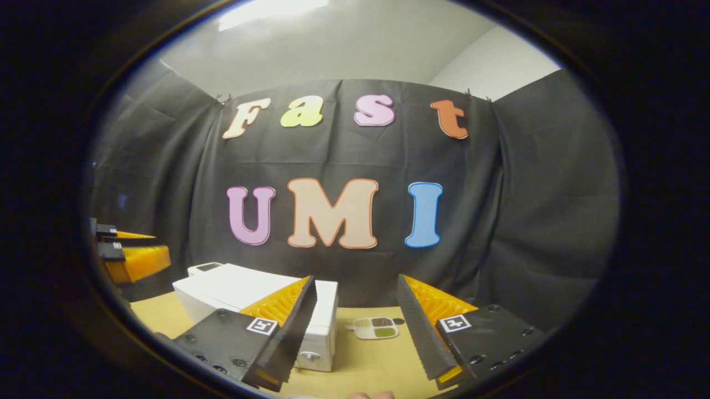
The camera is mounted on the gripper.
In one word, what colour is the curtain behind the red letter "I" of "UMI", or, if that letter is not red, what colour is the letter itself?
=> Blue
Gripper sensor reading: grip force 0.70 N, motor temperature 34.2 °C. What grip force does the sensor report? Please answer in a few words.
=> 0.70 N
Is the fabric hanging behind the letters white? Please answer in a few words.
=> No, it is black.
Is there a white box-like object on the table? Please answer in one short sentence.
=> Yes, a white box-like object is on the table.
What depth does the camera see point [339, 260] at?
=> Close to 69.8 cm.
Which has the larger distance to the camera, the spot near [375, 327] or point [223, 284]?
=> The more distant is the spot near [375, 327].
